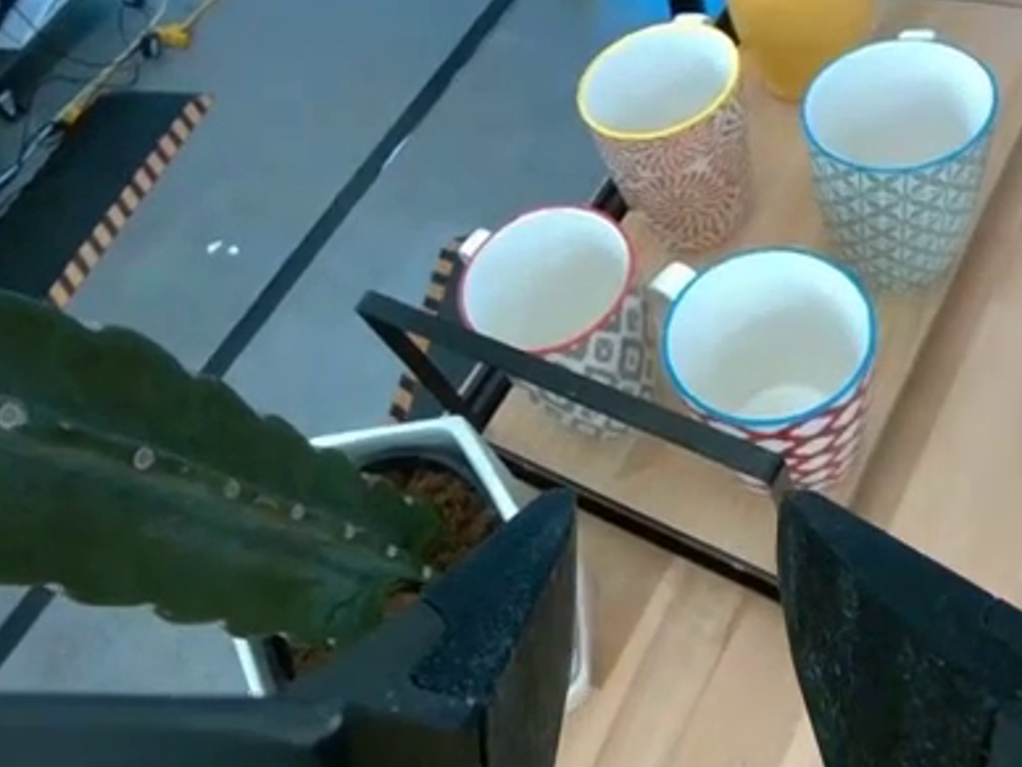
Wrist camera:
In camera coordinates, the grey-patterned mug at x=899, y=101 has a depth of 40.9 cm.
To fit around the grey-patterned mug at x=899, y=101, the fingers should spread 7.5 cm.
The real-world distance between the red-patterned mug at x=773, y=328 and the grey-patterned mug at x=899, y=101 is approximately 13.3 cm.
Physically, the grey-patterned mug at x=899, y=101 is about 12.2 cm in length.
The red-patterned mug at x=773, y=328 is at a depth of 37.9 cm.
